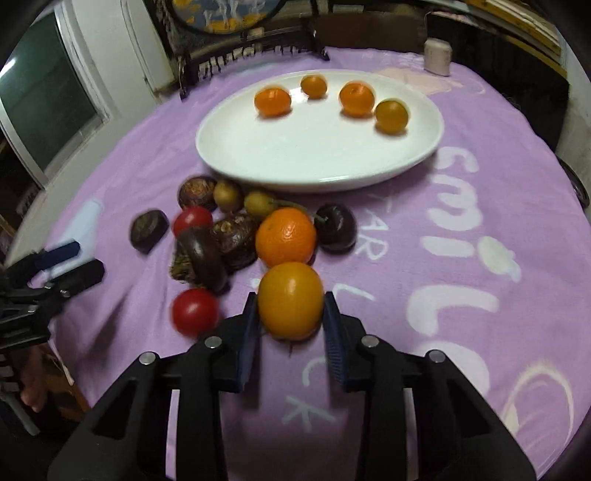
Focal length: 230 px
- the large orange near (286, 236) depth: 13 cm.
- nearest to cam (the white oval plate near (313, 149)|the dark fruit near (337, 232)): The dark fruit.
